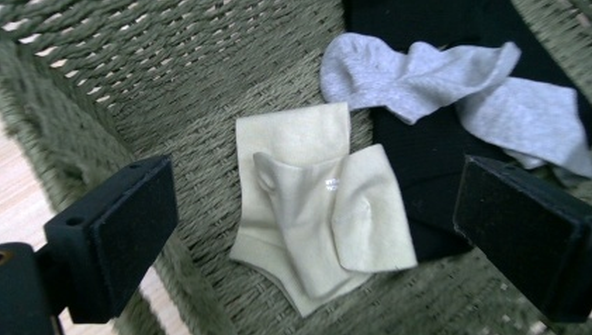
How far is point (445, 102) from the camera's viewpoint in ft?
0.66

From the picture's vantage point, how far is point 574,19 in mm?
267

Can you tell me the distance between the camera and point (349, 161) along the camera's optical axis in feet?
0.64

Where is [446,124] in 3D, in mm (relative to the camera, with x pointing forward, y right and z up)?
(221, 109, 31)

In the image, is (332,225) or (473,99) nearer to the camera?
(332,225)

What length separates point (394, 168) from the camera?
0.21 metres

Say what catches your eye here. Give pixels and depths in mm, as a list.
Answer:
- light grey sock (449,86): 197 mm
- cream sock (315,210): 190 mm
- black garment (428,173): 210 mm

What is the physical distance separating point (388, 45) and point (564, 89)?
13.9 centimetres

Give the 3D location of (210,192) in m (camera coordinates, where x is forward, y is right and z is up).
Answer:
(0.215, -0.060, -0.017)

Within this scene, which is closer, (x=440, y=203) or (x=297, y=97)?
(x=440, y=203)

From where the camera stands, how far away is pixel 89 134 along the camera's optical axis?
0.518 feet

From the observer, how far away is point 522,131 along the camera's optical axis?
0.20m

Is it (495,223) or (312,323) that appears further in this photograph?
(312,323)

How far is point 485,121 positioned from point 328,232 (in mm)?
137

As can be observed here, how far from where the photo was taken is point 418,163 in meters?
0.21

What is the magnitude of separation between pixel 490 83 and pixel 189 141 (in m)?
0.21

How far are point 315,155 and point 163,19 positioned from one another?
0.12m

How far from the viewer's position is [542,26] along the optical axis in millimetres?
265
